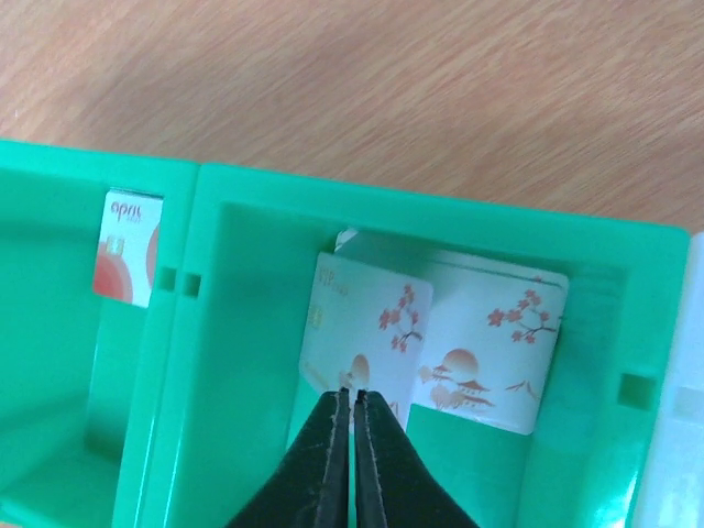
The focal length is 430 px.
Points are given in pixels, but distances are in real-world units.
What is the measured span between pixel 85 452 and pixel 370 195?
0.749ft

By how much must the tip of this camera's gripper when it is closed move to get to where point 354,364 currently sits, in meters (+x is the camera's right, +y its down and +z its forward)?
(0.002, 0.006, 0.069)

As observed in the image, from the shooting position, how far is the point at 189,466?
12.5 centimetres

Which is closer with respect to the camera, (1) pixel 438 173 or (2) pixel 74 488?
(1) pixel 438 173

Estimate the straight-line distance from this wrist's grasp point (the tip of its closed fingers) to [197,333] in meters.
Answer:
0.052

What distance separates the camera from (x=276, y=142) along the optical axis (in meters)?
0.202

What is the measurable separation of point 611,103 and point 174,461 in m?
0.191

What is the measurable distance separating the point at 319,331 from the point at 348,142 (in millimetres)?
83

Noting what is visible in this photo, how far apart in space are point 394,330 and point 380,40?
0.411 ft

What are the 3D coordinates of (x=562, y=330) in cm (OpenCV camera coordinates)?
(7.3, 2.4, 14.7)

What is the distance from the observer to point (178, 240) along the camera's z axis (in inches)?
4.85

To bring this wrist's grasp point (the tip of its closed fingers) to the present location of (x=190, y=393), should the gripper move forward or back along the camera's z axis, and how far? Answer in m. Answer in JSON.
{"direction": "forward", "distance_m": 0.026}

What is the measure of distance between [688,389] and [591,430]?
2.2 cm

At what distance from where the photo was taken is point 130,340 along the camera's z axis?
0.224m

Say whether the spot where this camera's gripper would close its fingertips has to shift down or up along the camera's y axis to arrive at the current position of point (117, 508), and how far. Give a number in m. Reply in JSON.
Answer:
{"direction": "down", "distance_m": 0.040}

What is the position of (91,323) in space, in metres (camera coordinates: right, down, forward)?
(-0.135, 0.033, 0.226)

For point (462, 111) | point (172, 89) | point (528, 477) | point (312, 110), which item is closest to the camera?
point (528, 477)

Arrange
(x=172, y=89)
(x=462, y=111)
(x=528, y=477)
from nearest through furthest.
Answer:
(x=528, y=477) → (x=462, y=111) → (x=172, y=89)

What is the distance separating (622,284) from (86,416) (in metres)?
0.257

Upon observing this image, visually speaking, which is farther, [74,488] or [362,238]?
[74,488]

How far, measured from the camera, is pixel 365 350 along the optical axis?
6.39 inches

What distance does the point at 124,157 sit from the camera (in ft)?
0.431

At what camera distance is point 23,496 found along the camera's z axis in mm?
198

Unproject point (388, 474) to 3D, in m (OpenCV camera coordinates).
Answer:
(0.006, 0.031, 0.061)

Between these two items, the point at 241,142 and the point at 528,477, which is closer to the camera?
the point at 528,477

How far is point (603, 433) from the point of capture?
0.092m

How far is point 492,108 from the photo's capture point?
173 mm
